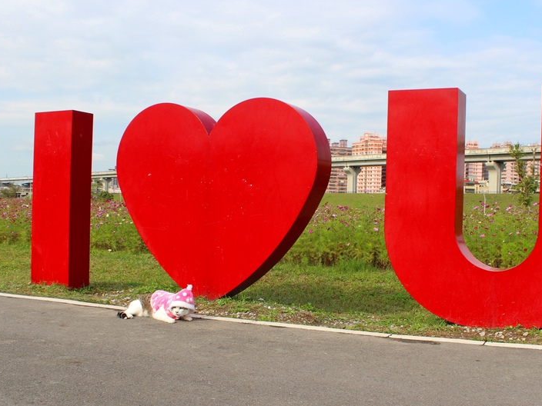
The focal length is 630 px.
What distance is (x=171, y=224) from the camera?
7932 mm

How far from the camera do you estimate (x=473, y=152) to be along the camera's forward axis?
3538cm

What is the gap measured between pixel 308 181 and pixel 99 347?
274 centimetres

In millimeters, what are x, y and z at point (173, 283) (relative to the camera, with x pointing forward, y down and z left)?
(9483, 1204, 1454)

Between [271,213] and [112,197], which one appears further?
[112,197]

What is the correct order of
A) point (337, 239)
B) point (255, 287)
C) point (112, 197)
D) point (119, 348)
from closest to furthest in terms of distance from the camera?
1. point (119, 348)
2. point (255, 287)
3. point (337, 239)
4. point (112, 197)

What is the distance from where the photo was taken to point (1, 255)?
13268mm

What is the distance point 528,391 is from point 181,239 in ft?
15.5

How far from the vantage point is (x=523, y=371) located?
465 centimetres

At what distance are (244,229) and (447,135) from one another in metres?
2.58

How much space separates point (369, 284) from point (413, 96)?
3.96 meters

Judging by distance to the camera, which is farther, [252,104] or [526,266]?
[252,104]

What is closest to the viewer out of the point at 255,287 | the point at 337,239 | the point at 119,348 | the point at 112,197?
the point at 119,348

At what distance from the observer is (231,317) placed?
688 centimetres

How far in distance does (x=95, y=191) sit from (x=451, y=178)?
35119 millimetres

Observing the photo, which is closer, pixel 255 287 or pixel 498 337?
pixel 498 337

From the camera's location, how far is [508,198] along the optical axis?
82.0 ft

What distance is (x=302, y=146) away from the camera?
6.91 meters

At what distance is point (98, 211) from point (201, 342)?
41.6 ft

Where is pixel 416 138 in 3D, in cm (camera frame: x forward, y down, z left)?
(633, -66, -148)

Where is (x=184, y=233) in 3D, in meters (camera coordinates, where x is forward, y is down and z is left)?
(7.83, 0.38, 1.07)

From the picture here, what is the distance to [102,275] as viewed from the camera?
1048 centimetres

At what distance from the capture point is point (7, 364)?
4.99 meters
